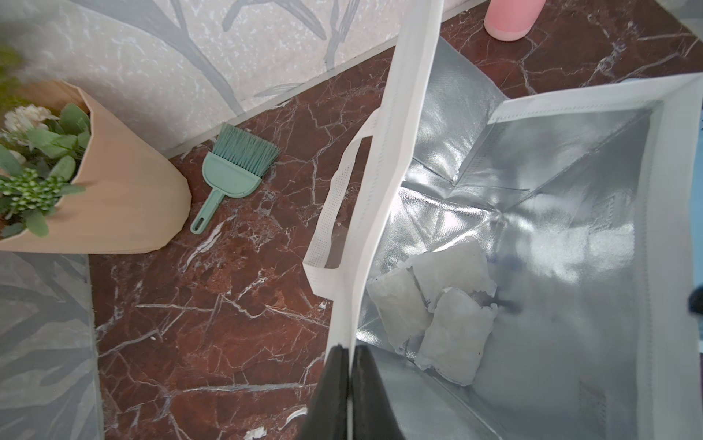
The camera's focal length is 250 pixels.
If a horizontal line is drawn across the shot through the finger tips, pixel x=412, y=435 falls below it.
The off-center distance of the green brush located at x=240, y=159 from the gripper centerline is 200 mm left.
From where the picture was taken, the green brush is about 448 mm away.
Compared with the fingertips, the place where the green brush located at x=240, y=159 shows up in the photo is higher.
